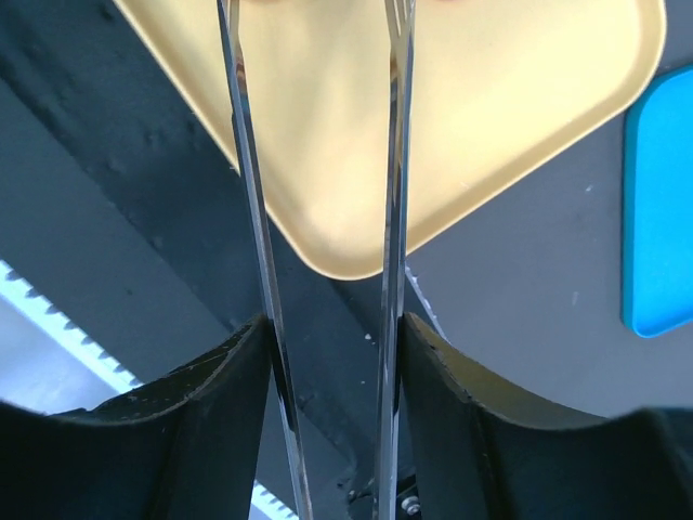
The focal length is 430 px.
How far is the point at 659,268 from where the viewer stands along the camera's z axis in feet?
0.983

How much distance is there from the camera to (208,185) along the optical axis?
196 mm

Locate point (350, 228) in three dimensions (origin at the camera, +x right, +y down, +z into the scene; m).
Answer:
(0.002, -0.019, 0.226)

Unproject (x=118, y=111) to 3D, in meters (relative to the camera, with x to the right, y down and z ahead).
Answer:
(-0.095, -0.064, 0.176)

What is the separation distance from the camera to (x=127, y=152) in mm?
182

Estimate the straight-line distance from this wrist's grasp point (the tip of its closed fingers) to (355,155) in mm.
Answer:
97

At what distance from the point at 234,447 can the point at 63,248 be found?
0.148 metres

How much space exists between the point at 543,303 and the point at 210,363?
0.251 meters

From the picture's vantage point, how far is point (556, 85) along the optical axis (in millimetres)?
224

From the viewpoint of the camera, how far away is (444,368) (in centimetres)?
9.4

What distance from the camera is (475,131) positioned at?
0.222m

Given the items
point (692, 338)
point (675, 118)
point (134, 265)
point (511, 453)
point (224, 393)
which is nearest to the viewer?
point (511, 453)

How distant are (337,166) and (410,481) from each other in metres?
0.240

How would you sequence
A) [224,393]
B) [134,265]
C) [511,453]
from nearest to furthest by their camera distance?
[511,453], [224,393], [134,265]

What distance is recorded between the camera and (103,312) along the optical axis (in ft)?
0.671

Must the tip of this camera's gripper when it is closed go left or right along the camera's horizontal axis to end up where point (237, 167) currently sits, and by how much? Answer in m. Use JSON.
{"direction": "left", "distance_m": 0.046}

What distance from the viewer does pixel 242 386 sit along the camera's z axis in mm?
99

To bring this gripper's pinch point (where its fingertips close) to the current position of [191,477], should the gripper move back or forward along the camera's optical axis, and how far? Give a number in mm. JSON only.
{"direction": "back", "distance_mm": 83}

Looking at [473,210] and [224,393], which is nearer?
[224,393]

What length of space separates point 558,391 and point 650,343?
0.086 metres

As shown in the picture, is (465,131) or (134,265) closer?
(134,265)

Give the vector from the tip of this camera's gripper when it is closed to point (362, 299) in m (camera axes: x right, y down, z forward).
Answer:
(0.013, 0.001, 0.099)

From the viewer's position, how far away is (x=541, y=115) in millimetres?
228

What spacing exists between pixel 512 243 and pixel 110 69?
0.227m

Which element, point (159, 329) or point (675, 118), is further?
point (675, 118)

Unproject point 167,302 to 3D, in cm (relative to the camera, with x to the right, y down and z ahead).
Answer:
(-8.9, 2.0, 21.1)
